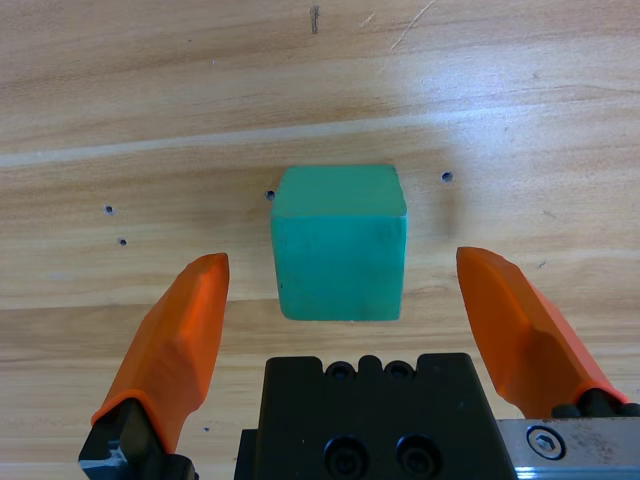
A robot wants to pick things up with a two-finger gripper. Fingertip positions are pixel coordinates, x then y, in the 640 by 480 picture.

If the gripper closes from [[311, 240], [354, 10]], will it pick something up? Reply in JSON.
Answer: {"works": false, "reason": "finger_hits_object"}

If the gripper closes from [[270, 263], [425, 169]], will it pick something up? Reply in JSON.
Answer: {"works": true}

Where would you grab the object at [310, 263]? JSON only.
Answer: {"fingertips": [[259, 226], [427, 225]]}

